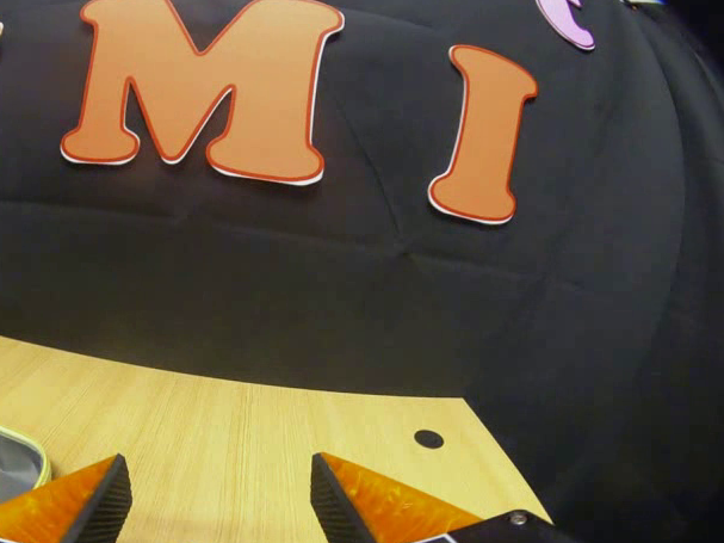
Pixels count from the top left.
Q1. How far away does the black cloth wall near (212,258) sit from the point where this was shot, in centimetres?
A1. 49.1 cm.

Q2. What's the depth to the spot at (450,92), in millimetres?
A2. 478 mm.

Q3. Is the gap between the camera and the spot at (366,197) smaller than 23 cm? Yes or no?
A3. No.

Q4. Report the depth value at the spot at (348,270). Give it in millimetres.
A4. 541 mm.

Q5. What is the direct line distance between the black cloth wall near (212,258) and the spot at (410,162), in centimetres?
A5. 30.8 cm.

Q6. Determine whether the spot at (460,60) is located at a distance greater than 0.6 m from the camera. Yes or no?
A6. No.

